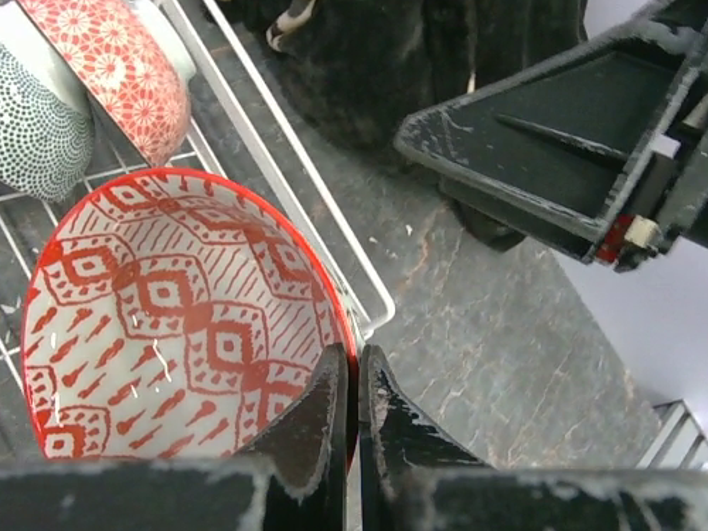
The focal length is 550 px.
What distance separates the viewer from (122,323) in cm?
20.0

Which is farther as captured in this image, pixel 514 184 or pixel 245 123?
pixel 245 123

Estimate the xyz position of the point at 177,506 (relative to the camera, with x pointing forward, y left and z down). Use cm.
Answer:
(3.2, 1.0, 1.4)

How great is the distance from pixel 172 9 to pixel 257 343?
27.2 centimetres

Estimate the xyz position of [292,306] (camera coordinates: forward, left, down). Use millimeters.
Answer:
(185, 20, 14)

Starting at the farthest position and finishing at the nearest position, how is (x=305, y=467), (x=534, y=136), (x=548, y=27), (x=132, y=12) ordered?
(x=548, y=27), (x=132, y=12), (x=534, y=136), (x=305, y=467)

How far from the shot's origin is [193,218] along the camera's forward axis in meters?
0.184

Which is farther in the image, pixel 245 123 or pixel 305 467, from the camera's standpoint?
pixel 245 123

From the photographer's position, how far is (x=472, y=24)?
0.412m

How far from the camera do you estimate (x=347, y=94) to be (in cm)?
44.8

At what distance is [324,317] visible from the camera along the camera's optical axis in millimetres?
175

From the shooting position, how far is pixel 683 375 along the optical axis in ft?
2.045

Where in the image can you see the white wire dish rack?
(288, 149)

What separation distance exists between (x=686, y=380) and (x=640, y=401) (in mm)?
73

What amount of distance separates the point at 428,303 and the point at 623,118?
0.340 m

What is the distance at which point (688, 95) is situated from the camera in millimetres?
163

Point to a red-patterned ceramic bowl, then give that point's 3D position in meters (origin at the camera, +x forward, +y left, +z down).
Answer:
(172, 316), at (0.201, 0.066, 0.019)

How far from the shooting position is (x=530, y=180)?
18.1cm

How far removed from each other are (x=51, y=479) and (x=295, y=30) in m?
0.469
